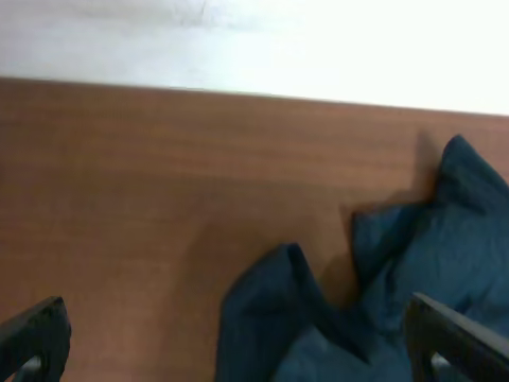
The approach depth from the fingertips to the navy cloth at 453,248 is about 265 millimetres.
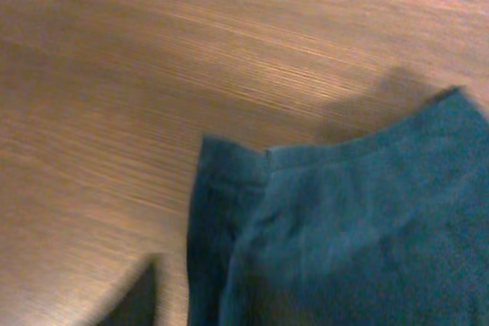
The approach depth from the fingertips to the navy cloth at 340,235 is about 101 millimetres.
